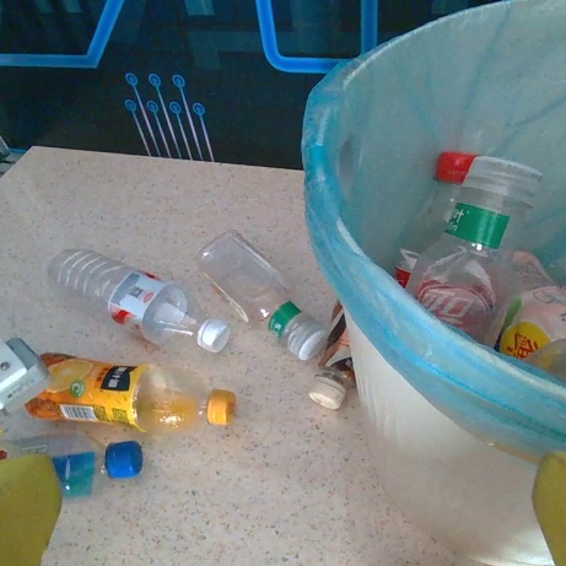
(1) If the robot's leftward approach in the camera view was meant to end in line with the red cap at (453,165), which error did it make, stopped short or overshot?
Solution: overshot
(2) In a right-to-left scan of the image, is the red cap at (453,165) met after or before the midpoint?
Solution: before
